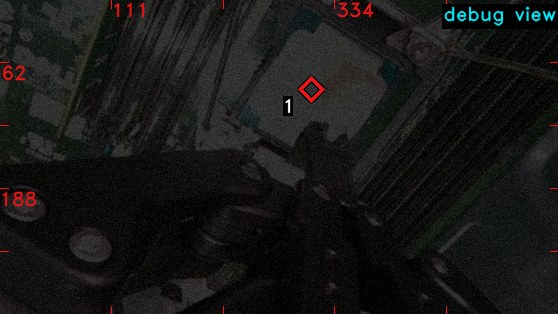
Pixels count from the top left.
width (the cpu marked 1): 4 cm.
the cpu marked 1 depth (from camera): 18 cm.
